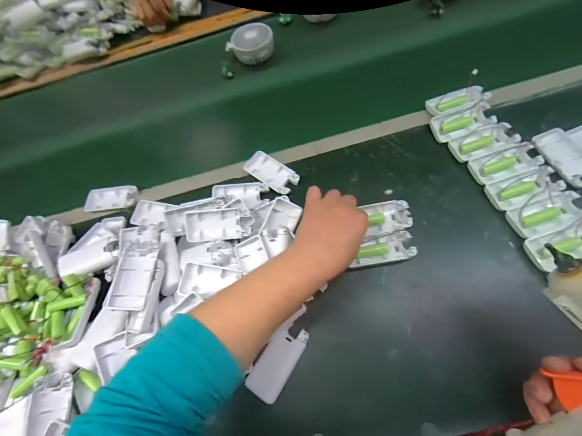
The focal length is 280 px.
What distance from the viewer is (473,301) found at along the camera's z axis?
0.368 m

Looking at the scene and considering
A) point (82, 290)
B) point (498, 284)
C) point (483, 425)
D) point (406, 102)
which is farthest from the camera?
point (406, 102)

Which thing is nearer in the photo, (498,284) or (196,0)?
(498,284)

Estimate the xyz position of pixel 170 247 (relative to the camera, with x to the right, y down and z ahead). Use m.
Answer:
(-0.176, 0.044, 0.407)

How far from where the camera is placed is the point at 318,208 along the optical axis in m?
0.342

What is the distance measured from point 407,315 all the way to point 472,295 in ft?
0.300

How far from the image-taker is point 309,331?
37.8 centimetres

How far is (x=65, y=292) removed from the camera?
0.410 metres

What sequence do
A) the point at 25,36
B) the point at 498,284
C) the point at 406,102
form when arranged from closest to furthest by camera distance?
the point at 498,284 < the point at 406,102 < the point at 25,36

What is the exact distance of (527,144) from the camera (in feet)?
1.389

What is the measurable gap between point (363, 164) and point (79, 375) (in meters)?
0.519

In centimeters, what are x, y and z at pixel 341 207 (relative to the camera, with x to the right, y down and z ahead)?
(6.2, -1.3, 34.0)

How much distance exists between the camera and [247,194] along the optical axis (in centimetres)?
46.2

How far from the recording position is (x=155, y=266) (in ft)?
1.243

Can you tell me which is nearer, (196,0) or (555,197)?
(555,197)

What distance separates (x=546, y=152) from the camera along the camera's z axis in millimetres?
416

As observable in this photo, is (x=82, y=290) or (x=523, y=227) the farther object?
(x=82, y=290)

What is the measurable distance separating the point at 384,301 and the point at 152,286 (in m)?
0.310

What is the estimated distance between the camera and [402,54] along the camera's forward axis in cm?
56.2

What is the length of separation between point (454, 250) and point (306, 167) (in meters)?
0.254

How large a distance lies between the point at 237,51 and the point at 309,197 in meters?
0.436

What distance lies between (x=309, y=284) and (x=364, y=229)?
98mm

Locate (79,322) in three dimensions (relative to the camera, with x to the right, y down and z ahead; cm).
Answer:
(-29.4, 14.6, 38.7)
